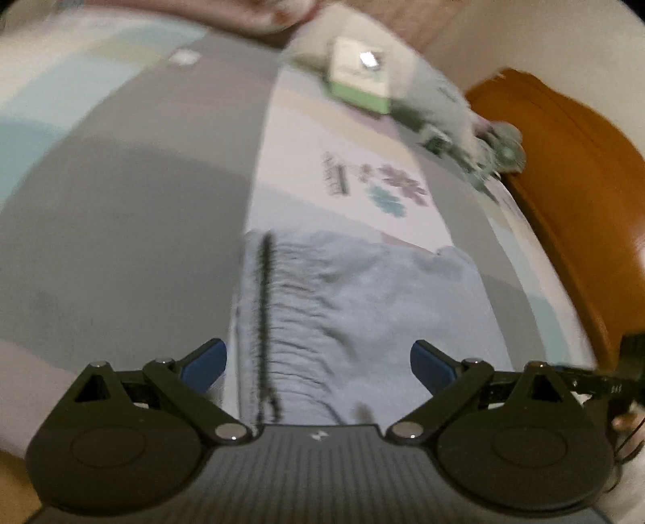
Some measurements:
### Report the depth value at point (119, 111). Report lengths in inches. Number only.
10.5

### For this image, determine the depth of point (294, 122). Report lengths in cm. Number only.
44.4

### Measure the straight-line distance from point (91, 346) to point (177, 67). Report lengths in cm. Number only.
47.7

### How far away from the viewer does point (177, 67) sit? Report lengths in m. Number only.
0.385

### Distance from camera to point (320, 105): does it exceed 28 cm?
yes

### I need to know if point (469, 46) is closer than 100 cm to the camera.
no

